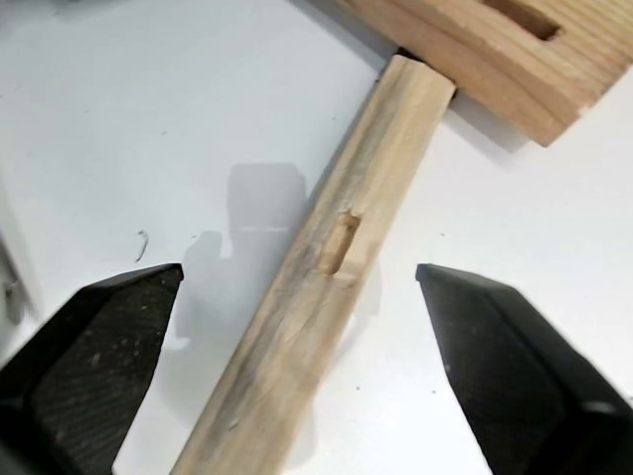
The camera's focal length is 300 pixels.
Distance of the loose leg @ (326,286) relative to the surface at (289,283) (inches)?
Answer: 0.7 inches
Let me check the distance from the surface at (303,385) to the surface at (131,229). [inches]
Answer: 5.3 inches
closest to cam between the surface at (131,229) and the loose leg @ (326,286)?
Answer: the loose leg @ (326,286)
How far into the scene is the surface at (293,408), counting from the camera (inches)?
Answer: 4.5 inches
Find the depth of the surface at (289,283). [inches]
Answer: 5.2 inches
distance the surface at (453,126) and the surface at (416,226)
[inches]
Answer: 2.3 inches
